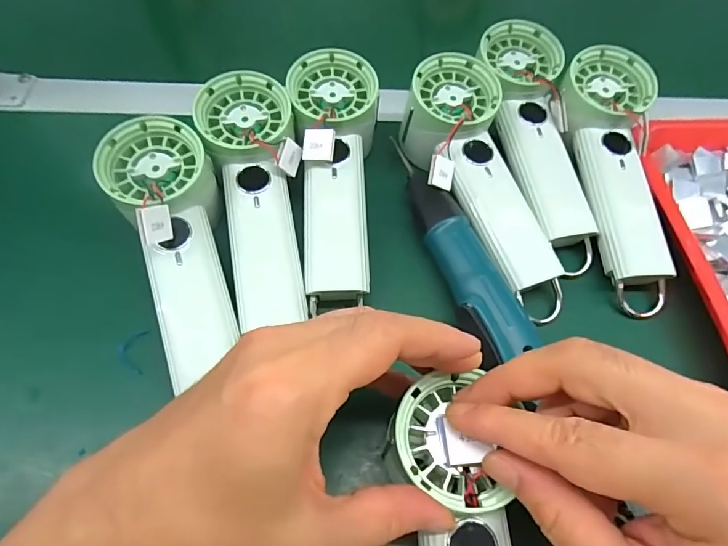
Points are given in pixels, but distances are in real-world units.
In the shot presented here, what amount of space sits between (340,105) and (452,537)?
0.270 m

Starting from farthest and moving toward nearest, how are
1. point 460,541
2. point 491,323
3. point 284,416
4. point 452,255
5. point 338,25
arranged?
point 338,25 → point 452,255 → point 491,323 → point 460,541 → point 284,416

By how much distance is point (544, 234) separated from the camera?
301 mm

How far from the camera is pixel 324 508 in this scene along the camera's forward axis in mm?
160

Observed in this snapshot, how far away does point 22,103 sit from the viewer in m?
0.375

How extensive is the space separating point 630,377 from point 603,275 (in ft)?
0.538

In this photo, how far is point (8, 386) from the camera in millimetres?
258

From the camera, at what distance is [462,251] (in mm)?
281

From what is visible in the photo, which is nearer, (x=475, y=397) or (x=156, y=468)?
(x=156, y=468)

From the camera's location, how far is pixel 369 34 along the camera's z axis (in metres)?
1.323

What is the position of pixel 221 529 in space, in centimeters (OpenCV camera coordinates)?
(-4.6, 8.3, 14.6)

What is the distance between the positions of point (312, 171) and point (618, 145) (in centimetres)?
21.8

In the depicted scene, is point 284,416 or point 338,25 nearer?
point 284,416

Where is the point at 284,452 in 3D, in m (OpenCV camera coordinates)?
(-0.025, 0.057, 0.143)

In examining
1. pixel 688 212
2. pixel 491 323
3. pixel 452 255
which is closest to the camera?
pixel 491 323

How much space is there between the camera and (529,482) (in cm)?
17.6

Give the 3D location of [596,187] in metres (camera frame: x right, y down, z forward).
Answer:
(0.163, -0.060, 0.316)

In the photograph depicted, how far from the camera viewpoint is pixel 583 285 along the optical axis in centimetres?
31.1

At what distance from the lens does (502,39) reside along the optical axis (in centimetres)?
34.9

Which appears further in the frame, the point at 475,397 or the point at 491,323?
the point at 491,323

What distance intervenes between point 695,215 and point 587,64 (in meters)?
0.133

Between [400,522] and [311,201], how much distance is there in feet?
0.639

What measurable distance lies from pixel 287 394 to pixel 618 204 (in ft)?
0.880
